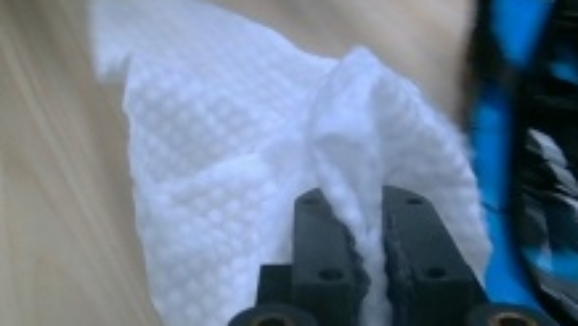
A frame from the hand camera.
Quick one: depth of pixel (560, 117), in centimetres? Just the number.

14.7

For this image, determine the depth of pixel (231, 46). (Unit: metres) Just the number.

0.183

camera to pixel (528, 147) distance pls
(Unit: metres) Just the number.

0.145

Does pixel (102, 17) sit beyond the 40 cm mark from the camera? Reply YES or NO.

NO.

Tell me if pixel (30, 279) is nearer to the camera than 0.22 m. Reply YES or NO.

YES.

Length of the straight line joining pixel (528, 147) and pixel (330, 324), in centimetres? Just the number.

9.7

